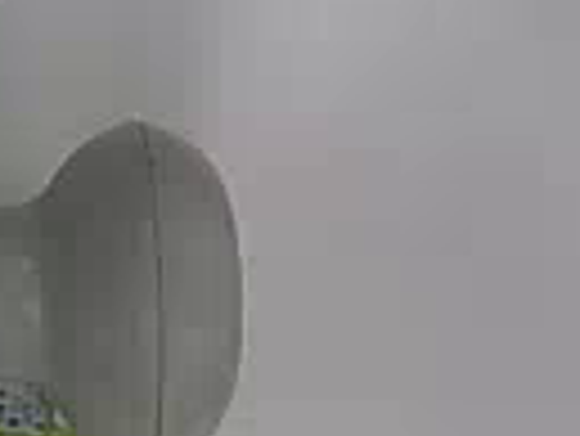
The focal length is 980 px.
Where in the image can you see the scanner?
(137, 294)

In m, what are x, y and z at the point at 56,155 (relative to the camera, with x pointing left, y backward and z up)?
(0.074, -0.304, 0.019)

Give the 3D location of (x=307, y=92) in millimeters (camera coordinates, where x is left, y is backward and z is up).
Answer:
(-6, -364, 46)

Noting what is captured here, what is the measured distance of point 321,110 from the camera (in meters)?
0.368

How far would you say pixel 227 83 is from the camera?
0.343 m

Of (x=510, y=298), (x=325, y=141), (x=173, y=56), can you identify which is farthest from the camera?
(x=510, y=298)

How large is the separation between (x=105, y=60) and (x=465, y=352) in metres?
0.194

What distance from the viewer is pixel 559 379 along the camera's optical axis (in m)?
0.444

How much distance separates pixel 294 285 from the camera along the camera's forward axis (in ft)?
1.174

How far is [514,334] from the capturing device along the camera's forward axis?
42.7cm

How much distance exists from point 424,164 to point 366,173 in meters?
0.031

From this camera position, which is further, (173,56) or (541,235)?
(541,235)

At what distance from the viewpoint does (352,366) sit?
0.372m

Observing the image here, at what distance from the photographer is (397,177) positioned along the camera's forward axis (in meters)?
0.389

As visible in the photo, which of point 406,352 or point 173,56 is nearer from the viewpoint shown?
point 173,56

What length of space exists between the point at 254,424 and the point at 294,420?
0.018 metres

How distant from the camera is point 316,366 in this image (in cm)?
36.2
